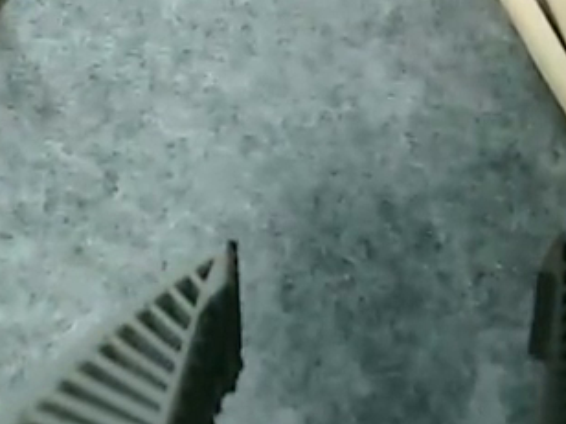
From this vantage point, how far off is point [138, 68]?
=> 0.156 m
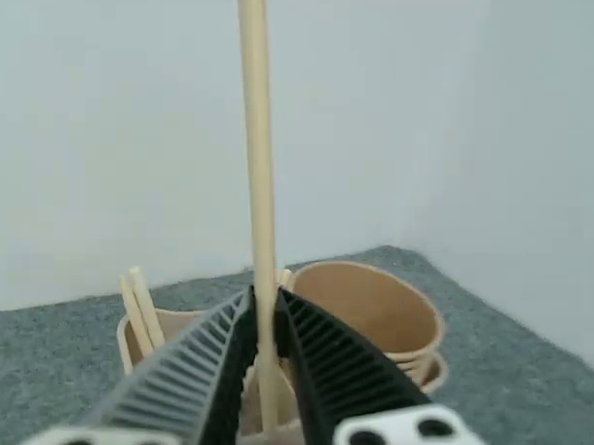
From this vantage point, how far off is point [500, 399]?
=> 0.503 m
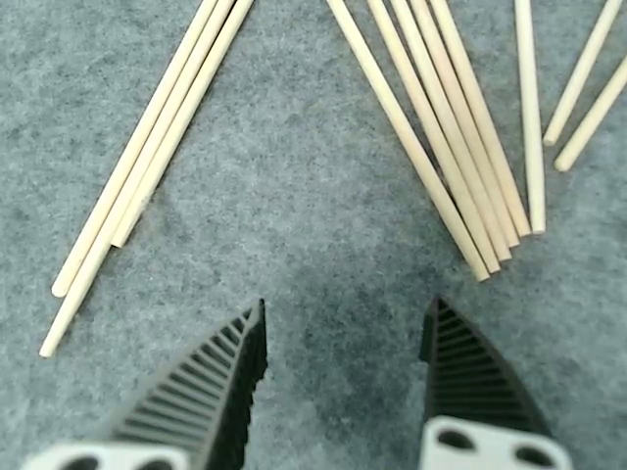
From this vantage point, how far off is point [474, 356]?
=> 0.091 m
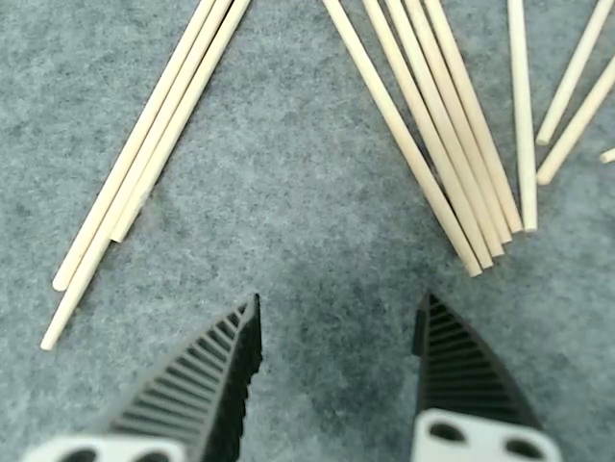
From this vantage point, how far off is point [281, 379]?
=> 0.146 m
